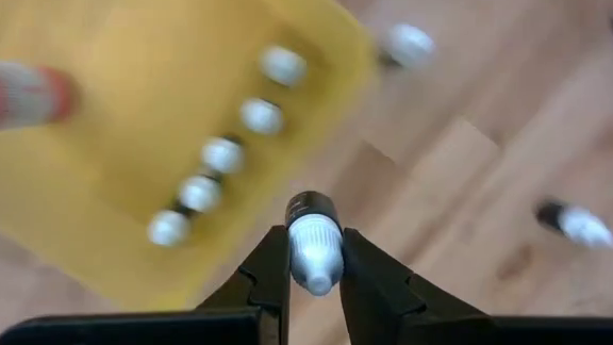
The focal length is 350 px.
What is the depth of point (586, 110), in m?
0.227
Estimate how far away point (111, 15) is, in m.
0.206
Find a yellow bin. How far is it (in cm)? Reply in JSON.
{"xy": [68, 183], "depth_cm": 23.0}
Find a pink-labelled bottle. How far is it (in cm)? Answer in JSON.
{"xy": [6, 94], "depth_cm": 16.4}
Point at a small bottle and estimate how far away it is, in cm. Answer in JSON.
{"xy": [564, 217], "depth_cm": 22.0}
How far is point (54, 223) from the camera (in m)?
0.237
